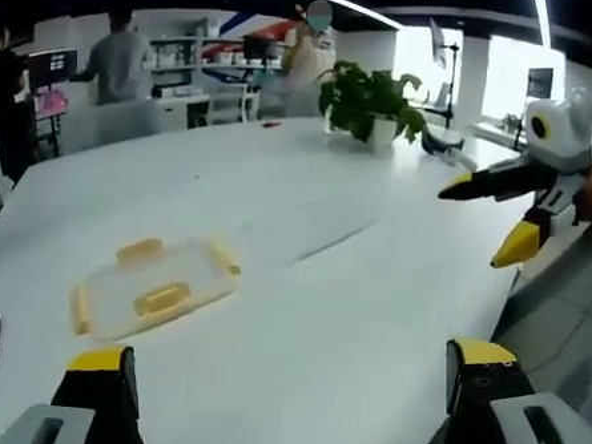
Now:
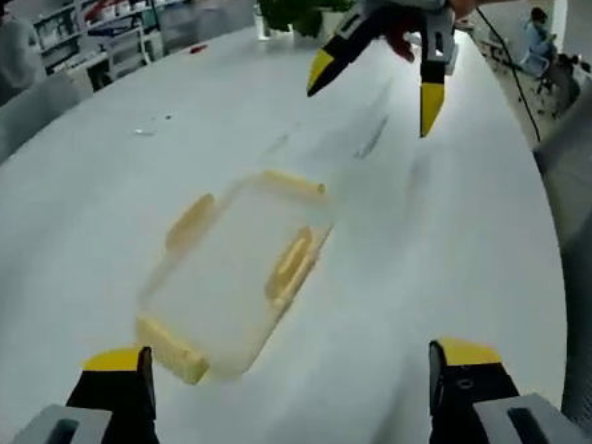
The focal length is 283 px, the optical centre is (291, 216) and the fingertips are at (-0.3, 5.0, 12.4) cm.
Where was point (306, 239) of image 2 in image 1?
[180, 290]
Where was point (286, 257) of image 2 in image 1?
[157, 293]
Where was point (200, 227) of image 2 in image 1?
[147, 258]
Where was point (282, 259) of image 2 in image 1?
[152, 293]
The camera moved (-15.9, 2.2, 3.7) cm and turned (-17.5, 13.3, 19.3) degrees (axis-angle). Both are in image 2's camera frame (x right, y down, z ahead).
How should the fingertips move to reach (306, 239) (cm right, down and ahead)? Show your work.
In image 1: (180, 290)
Lens distortion: small
Corrected for the turn = (180, 290) rotated by (17.5, -13.3, -19.3) degrees = (124, 252)
Disparity in x = 124 - 306 = -182 px
Pixels from centre = 124 - 291 = -167 px
Depth = (focal length · move right - pixels from centre · move ahead) / disparity = (283 · (-15.9) - (-167) · 3.7) / (-182) = (-4499.7 - (-617.9)) / (-182) = -3881.8 / (-182) = 21.3 cm
Right of the camera = (x - centre x) · depth / focal length = (306 - 291) · 21.3 / 283 = 1.1 cm
Down from the camera = (y - centre y) · depth / focal length = (239 - 216) · 21.3 / 283 = 1.7 cm
From the fingertips = (right, down, depth) - fingertips = (1.1, 1.7, 21.3) - (-0.3, 5.0, 12.4) = (1.4, -3.3, 8.9) cm
Between the fingers? no
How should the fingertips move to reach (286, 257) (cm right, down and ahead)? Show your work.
In image 1: (157, 293)
Lens distortion: too large to triangulate
Depth ≈ 18.9 cm
Right of the camera = (x - centre x) · depth / focal length = (286 - 291) · 18.9 / 283 = -0.3 cm
Down from the camera = (y - centre y) · depth / focal length = (257 - 216) · 18.9 / 283 = 2.7 cm
From the fingertips = (right, down, depth) - fingertips = (-0.3, 2.7, 18.9) - (-0.3, 5.0, 12.4) = (0.0, -2.3, 6.5) cm
Between the fingers? no
